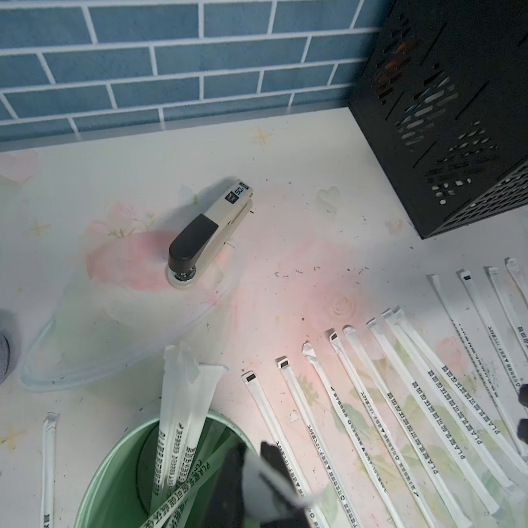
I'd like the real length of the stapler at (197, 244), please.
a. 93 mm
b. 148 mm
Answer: b.
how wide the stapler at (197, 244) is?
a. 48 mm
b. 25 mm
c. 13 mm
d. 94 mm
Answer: a.
